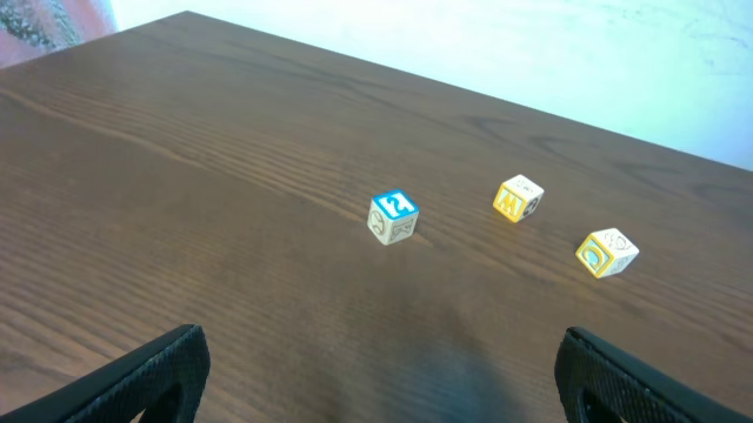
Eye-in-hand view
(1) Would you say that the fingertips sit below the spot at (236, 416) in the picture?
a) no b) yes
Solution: a)
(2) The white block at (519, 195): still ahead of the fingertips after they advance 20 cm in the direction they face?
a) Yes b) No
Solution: a)
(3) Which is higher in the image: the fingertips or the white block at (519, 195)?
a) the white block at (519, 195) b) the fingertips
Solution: a)
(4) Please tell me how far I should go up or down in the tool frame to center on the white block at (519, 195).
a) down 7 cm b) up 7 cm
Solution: a)
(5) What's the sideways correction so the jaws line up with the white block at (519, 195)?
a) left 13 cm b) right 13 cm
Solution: b)
